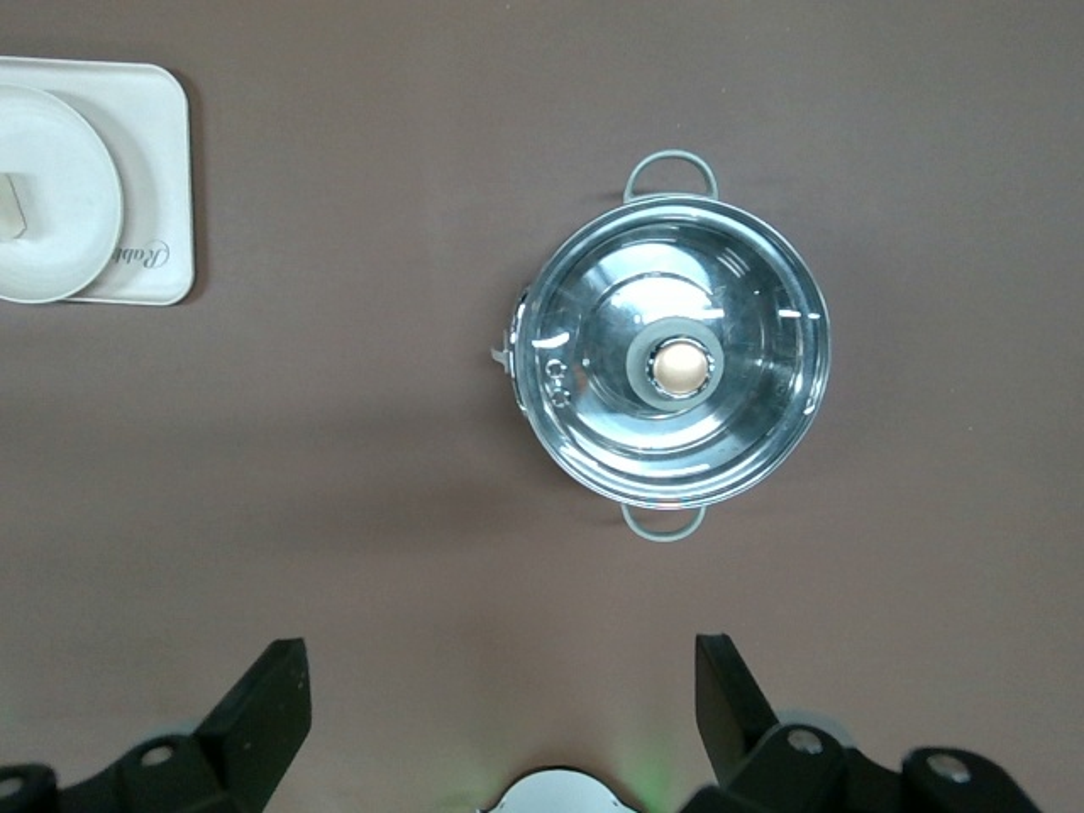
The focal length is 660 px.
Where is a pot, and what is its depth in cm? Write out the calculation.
Location: (673, 371)
Endpoints: (563, 466), (782, 237)
Size in the image = √((782 - 563)² + (466 - 237)²) = 317 px
Real size ≈ 24.5 cm
Distance = focal length × real size / size in the image = 660 × 24.5 / 317 = 51.0 cm
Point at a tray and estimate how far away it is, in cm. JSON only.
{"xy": [153, 188], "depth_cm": 62.5}
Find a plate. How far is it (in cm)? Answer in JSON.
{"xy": [60, 195], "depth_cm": 62.9}
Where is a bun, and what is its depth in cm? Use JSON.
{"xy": [9, 205], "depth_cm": 63.1}
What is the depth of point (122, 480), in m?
0.683
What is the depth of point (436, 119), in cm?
60.6
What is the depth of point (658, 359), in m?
0.469
